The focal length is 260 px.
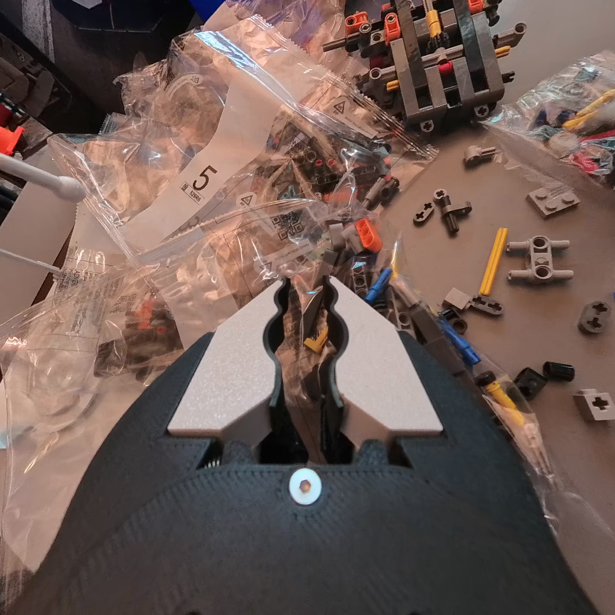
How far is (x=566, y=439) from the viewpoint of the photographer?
0.357 ft

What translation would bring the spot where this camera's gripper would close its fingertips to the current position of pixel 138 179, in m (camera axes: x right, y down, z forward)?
(-0.134, -0.086, 0.052)

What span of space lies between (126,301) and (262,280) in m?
0.11

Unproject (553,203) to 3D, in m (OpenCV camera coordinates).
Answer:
(0.127, -0.054, 0.133)

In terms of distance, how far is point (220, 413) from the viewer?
0.218ft

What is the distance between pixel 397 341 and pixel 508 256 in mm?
98

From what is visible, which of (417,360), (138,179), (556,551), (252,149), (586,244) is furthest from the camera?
(138,179)

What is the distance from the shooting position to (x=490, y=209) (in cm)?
14.7

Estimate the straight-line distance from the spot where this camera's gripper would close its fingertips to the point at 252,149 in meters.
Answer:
0.11

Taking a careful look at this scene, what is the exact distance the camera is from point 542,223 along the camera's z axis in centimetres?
13.6

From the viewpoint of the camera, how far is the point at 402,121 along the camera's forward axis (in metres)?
0.17

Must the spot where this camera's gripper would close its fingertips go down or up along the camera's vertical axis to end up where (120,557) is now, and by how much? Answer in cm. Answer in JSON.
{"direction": "down", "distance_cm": 5.5}

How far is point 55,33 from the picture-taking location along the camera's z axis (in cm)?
23.6

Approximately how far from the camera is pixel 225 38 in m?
0.18

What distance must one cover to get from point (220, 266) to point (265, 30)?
179 millimetres

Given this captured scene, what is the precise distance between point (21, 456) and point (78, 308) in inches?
4.88

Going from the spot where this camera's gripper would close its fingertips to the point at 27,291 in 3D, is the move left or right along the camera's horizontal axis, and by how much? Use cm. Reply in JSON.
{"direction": "left", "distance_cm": 29.6}

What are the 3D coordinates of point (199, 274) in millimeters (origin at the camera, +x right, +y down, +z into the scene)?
(-64, -20, 153)

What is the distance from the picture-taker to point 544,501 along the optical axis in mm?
102

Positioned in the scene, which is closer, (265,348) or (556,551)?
(556,551)

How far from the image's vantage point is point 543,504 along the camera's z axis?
9.8 cm

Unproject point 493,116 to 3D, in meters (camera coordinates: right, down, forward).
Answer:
(0.116, -0.119, 0.161)

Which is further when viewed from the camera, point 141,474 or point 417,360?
point 417,360

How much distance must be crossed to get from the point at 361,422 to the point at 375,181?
6.03 inches

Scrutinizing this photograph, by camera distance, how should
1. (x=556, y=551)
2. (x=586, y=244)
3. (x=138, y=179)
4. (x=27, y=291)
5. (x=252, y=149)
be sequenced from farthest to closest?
1. (x=27, y=291)
2. (x=138, y=179)
3. (x=252, y=149)
4. (x=586, y=244)
5. (x=556, y=551)

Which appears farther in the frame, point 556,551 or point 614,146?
point 614,146

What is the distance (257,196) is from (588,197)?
183 millimetres
